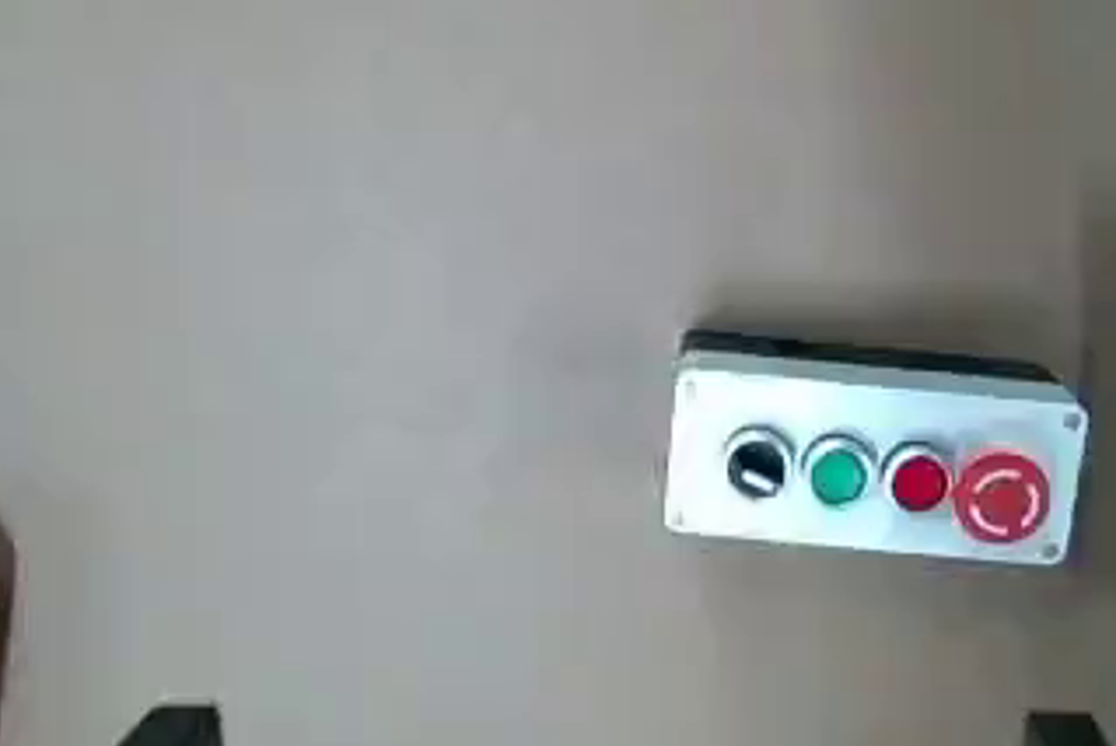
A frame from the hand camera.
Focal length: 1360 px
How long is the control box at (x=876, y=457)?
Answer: 17.0 cm
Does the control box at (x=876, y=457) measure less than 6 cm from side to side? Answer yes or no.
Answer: no
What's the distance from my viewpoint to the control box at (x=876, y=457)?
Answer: 55.7 cm
